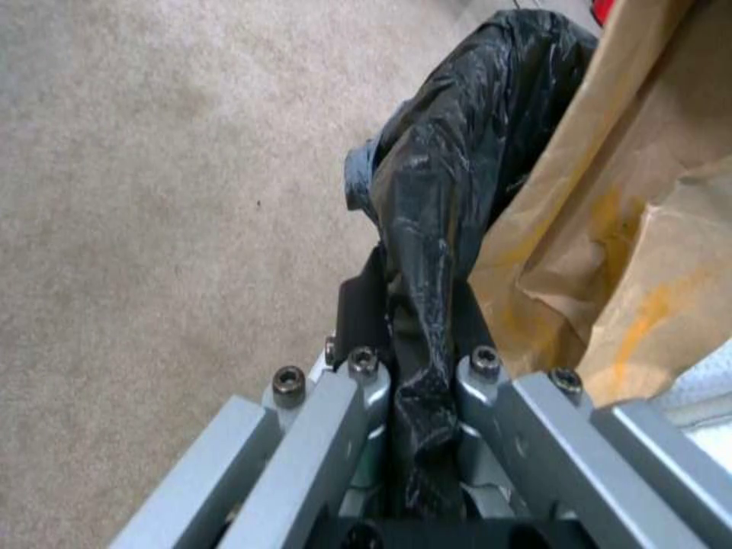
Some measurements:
How far from the spot at (x=179, y=198) is the spot at (x=474, y=427), in millimeters?
493 mm

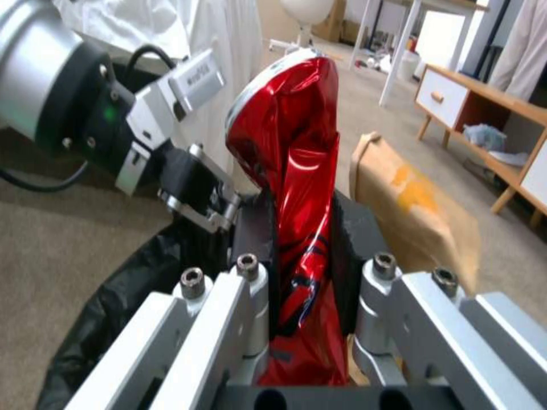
How far from the crushed red can located at (x=296, y=188) is the spot at (x=299, y=118), in millimeters?
19 mm

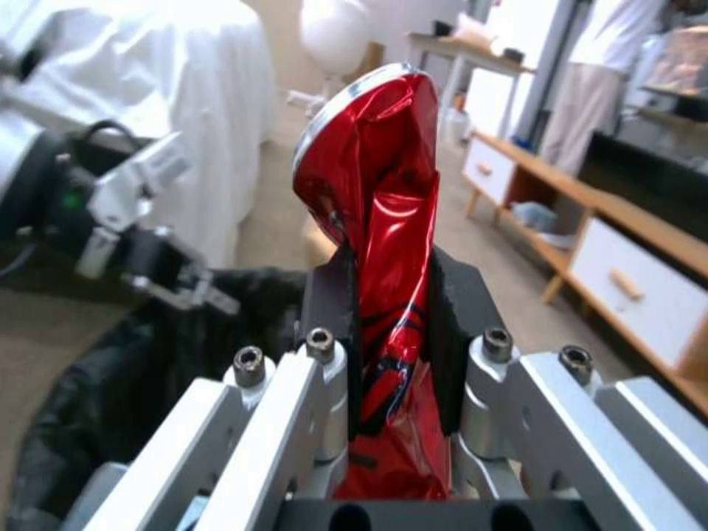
How far from the can located at (x=377, y=213) is the spot at (x=407, y=179), in millimeters?
12 mm

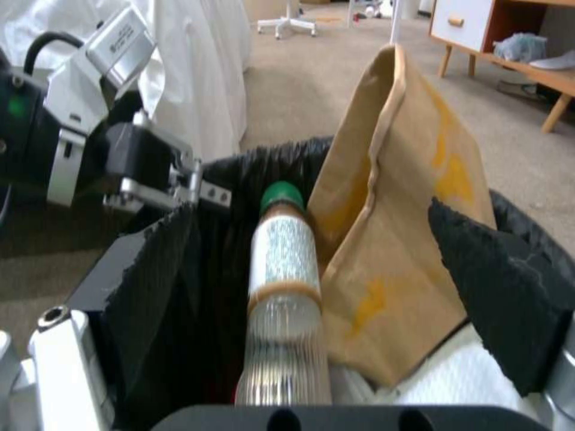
How far from the spot at (x=176, y=106) is the spot at (x=302, y=123), in millimeters?
908 mm

